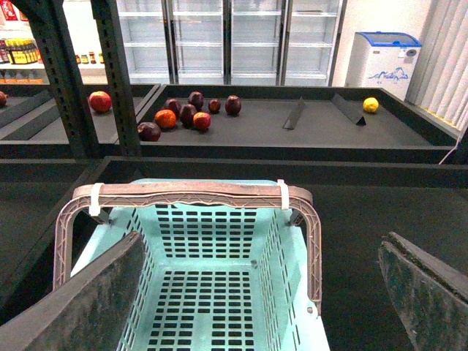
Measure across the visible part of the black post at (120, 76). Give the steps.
True size ≈ 5.6 cm
Edges: (107, 79), (128, 75)
Size in pixels = sqrt((128 - 107)^2 + (79 - 75)^2) = 21 px
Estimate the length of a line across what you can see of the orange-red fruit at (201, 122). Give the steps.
True size ≈ 7.4 cm
Edges: (200, 130), (203, 112)
Size in pixels = sqrt((203 - 200)^2 + (130 - 112)^2) = 18 px
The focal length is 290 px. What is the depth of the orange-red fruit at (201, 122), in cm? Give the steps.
Depth = focal length * true size / size in pixels = 290 * 7.4 / 18 = 119.2 cm
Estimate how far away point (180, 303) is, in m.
0.531
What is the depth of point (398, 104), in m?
1.402
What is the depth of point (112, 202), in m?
0.307
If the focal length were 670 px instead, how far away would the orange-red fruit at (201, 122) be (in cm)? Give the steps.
Depth = focal length * true size / size in pixels = 670 * 7.4 / 18 = 275.4 cm
